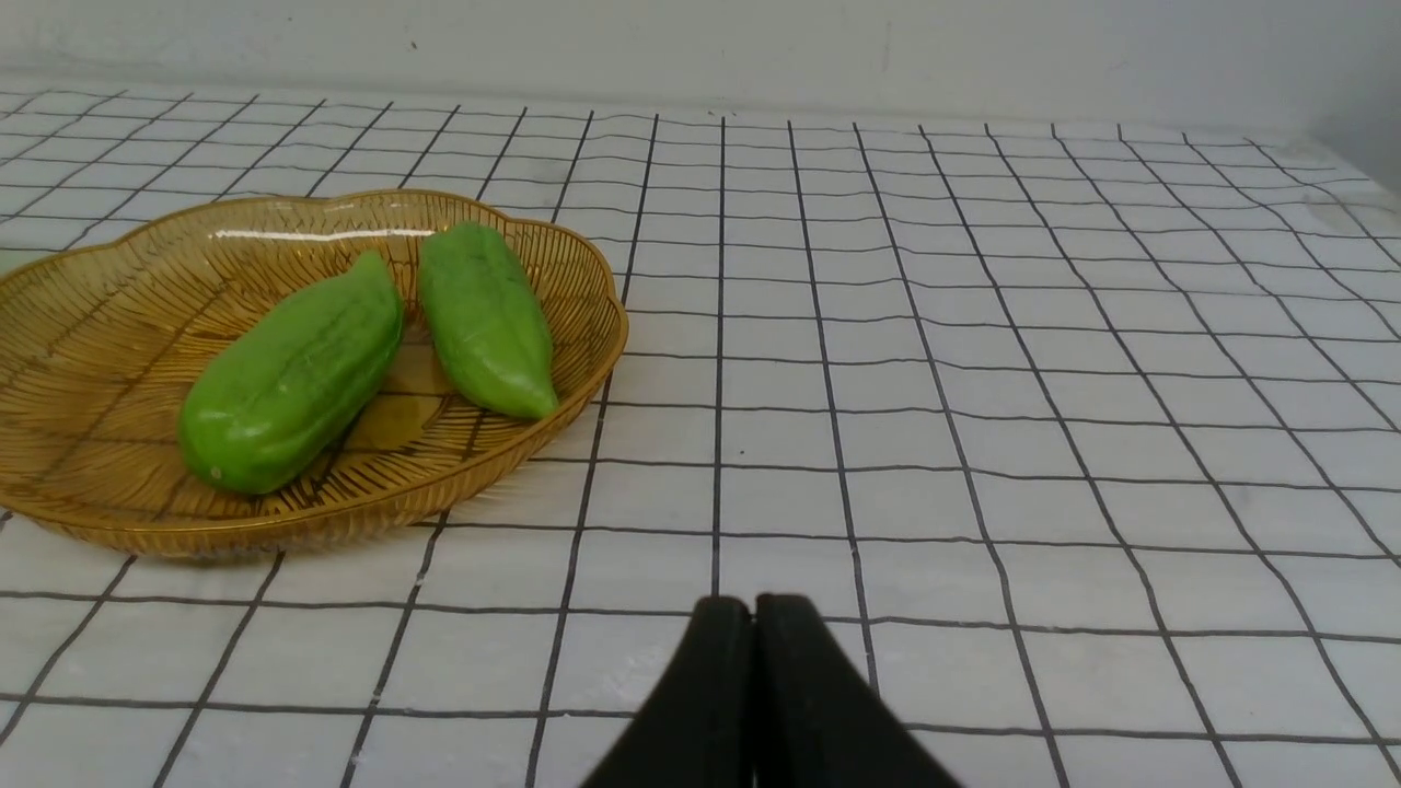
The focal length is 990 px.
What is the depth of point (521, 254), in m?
0.458
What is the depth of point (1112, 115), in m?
0.742
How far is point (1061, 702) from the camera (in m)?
0.299
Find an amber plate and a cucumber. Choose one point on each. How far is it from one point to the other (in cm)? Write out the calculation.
Amber plate: at (124, 310), depth ≈ 43.0 cm
Cucumber: at (279, 392), depth ≈ 33.6 cm
Offset in the image plane ≈ 11.5 cm
Depth offset = 43.0 - 33.6 = 9.4 cm
Total distance = sqrt(offset in the image plane^2 + depth offset^2) = sqrt(11.5^2 + 9.4^2) = 14.9 cm
